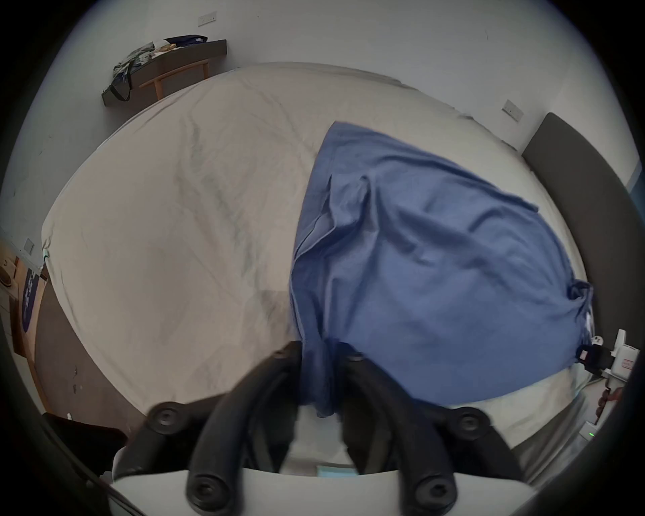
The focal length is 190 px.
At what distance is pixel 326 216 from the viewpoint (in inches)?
7.08

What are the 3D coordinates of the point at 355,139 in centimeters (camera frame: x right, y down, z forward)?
(5.1, -18.4, 25.5)

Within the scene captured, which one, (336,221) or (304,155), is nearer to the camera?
(336,221)

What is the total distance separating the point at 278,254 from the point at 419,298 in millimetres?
131

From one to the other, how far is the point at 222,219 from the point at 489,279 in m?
0.296

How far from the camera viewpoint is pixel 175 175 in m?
0.174

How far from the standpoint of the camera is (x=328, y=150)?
226 millimetres

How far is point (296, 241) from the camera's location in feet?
0.520

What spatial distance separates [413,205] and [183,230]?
0.246 m

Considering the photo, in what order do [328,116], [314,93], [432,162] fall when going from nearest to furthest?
[432,162] < [328,116] < [314,93]

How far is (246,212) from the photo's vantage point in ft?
0.520

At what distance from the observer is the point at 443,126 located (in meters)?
0.405

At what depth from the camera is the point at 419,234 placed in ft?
0.624

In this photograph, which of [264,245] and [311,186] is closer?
[264,245]

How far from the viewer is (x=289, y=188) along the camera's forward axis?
0.585 ft

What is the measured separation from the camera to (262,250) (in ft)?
0.481

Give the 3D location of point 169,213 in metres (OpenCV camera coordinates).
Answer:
(-0.158, -0.047, 0.152)

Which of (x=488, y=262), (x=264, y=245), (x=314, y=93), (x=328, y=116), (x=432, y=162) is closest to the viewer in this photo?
(x=264, y=245)

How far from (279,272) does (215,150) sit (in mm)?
195

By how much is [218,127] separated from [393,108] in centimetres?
43.7

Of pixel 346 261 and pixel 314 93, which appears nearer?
pixel 346 261

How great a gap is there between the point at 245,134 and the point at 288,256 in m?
0.211

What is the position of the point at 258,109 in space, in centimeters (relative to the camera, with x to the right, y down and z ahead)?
(-12.4, -28.8, 27.8)
